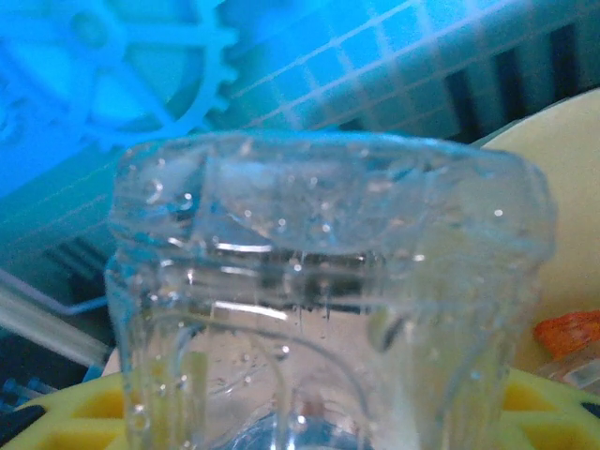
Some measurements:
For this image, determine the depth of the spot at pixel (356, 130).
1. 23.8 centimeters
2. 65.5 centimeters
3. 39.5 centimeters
3.
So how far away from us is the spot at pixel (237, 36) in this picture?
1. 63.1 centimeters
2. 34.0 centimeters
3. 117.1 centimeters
2.
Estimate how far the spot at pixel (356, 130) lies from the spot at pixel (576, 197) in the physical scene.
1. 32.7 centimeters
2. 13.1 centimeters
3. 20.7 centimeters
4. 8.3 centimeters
3.
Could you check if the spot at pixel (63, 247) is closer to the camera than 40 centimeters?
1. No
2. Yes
1.
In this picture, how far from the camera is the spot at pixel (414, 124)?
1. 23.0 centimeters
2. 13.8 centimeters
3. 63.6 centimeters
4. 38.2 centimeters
4.
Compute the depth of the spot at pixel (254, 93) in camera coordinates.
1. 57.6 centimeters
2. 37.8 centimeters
2.
